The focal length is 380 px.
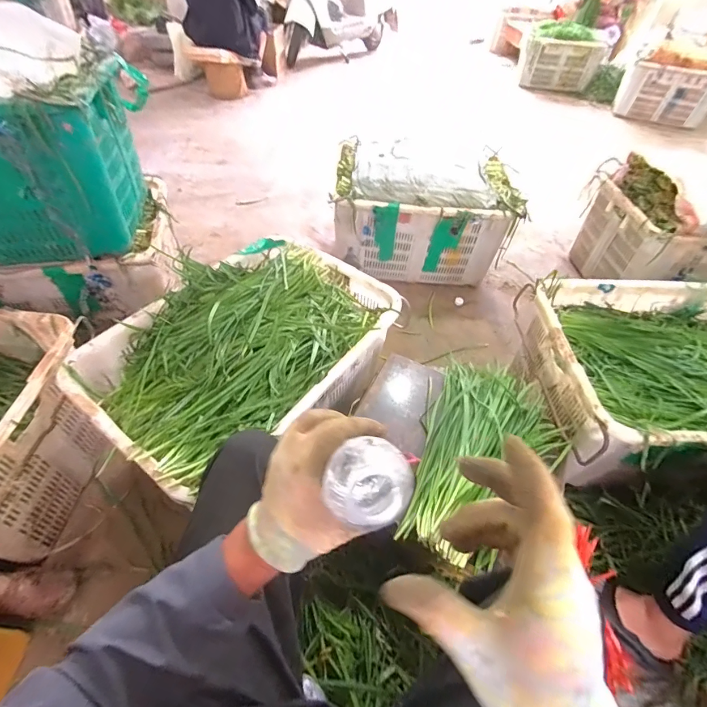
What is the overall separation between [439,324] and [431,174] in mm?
537

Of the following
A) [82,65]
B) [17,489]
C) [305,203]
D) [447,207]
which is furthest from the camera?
[305,203]

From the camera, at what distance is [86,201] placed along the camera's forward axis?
2.885ft

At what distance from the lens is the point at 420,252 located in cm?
142.0

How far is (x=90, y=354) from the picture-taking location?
32.26 inches

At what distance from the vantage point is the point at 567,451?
0.797 m

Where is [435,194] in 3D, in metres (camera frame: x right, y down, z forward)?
(0.279, -0.538, 1.273)

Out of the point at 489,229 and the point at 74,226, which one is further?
the point at 489,229

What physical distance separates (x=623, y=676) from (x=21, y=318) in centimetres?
146.3

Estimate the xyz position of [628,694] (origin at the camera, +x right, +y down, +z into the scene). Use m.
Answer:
(0.535, 0.664, 0.731)

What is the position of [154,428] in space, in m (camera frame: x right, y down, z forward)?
(-0.372, 0.140, 0.702)

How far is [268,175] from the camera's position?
232.6 cm

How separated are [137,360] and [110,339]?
8.1 cm

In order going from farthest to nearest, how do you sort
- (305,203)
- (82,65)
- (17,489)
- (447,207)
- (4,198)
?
(305,203) > (447,207) > (82,65) > (4,198) > (17,489)

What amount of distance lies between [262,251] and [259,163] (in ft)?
5.456

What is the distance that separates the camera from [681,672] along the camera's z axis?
789 millimetres

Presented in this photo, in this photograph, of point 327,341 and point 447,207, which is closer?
point 327,341

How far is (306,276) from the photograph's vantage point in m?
1.014

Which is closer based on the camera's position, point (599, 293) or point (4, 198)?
point (4, 198)

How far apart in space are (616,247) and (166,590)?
1.671 metres

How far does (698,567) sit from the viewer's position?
633 millimetres

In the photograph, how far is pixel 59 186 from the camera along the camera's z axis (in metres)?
0.844

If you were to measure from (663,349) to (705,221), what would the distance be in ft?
1.574
